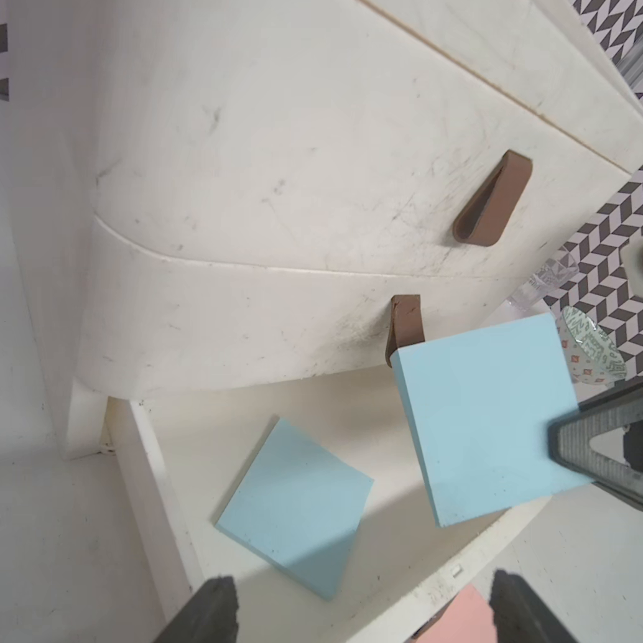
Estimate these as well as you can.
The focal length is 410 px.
The range from the camera to the drawer seen at (188, 439) is 257 mm.
Compared with the fingertips, the light blue note seen at (482, 382) sits off to the side by 66 mm to the right.
In camera coordinates, the light blue note seen at (482, 382) has a depth of 202 mm.
Measured sideways from the fingers, the position of the drawer seen at (188, 439) is 98 mm to the left.
